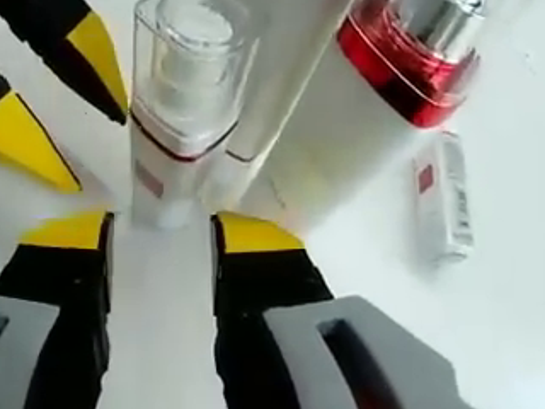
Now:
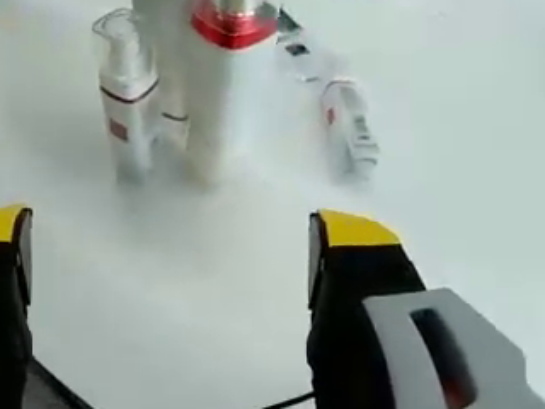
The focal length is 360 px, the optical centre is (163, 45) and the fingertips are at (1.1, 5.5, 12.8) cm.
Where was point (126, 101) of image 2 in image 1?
[178, 157]
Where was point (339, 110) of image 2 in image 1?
[440, 176]
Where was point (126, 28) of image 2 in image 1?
[212, 30]
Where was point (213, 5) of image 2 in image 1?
[392, 17]
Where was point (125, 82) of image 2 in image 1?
[182, 127]
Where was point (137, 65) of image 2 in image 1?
[212, 100]
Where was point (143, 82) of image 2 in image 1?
[214, 129]
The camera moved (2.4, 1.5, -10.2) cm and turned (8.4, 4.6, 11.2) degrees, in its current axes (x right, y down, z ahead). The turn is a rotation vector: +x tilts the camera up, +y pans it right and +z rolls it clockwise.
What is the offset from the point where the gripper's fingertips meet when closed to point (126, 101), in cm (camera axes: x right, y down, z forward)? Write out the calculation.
Same point in image 1: (178, 157)
Lens distortion: small
Without the rotation = (178, 157) rotated by (-8.4, -4.6, -11.2) degrees = (177, 215)
Shift in y = 215 − 101 = 114 px
Pixels from centre = 215 − 45 = 170 px
Depth = (focal length × move down − pixels from centre × move ahead) / shift = (360 × 1.5 − 170 × (-10.2)) / 114 = (540 − (-1734)) / 114 = 2274 / 114 = 19.9 cm
Right of the camera = (x − centre x) × depth / focal length = (126 − 163) × 19.9 / 360 = -2.0 cm
Down from the camera = (y − centre y) × depth / focal length = (101 − 45) × 19.9 / 360 = 3.1 cm
From the fingertips = (right, down, depth) − fingertips = (-2.0, 3.1, 19.9) − (1.1, 5.5, 12.8) = (-3.1, -2.4, 7.1) cm
If I closed now, would that point be between the fingertips? no
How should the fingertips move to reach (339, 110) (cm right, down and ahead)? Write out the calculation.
Same point in image 1: (440, 176)
Lens distortion: too large to triangulate
Depth by eye ≈ 25.6 cm
Right of the camera ≈ 13.9 cm
Down from the camera ≈ 5.1 cm
From the fingertips = (right, down, depth) − fingertips = (13.9, 5.1, 25.6) − (1.1, 5.5, 12.8) = (12.8, -0.4, 12.8) cm
If I closed now, would that point be between the fingertips? no
